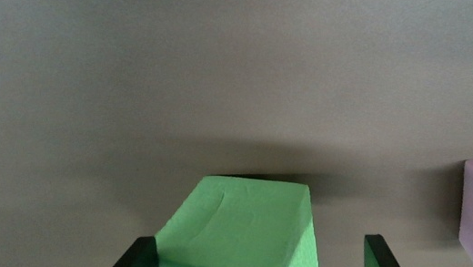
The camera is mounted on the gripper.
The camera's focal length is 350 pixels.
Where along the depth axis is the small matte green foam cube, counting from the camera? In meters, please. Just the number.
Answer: 0.141
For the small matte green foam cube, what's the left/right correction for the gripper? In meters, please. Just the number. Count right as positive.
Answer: -0.008
